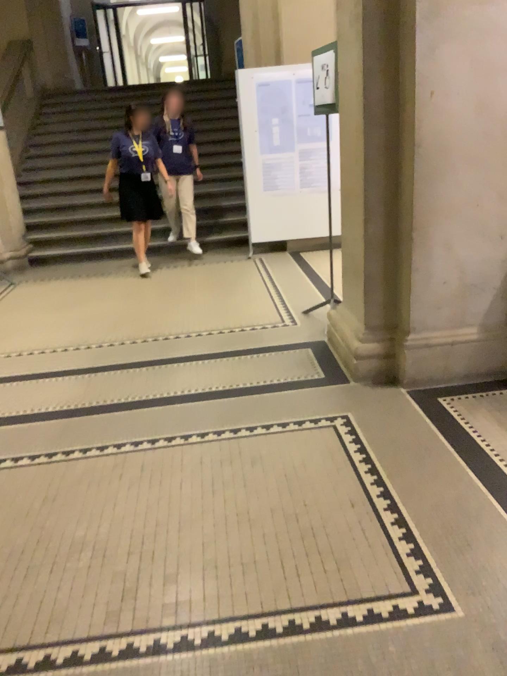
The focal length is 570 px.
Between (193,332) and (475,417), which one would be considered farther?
(193,332)

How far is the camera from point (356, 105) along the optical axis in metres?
3.02

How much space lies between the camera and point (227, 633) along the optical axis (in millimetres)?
1665

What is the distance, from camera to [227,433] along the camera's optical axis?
2.80 metres

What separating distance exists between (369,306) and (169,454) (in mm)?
1367

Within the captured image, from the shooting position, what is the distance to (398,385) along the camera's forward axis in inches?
123

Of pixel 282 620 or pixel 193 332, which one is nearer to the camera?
pixel 282 620

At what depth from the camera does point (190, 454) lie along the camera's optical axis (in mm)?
2619

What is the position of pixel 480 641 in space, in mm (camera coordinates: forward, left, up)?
(1584, -637, -868)

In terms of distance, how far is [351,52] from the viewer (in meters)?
2.99

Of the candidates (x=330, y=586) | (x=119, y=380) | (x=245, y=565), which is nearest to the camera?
(x=330, y=586)

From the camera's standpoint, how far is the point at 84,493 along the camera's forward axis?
7.82 feet

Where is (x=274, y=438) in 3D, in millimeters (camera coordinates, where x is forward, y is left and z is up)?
(2701, -106, -513)

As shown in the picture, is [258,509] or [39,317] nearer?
[258,509]

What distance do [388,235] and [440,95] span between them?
72cm

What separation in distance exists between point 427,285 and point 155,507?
5.68 ft

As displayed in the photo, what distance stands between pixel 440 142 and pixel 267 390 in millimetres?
1566

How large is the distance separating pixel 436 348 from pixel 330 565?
5.01ft

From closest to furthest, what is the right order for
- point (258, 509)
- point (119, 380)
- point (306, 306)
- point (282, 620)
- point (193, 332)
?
point (282, 620) < point (258, 509) < point (119, 380) < point (193, 332) < point (306, 306)

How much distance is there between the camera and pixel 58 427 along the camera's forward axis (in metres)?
2.94

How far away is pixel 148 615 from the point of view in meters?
1.76

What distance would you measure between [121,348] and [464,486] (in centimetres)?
252

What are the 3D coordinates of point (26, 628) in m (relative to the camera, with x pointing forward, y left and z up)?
(1.76, 0.70, -0.92)
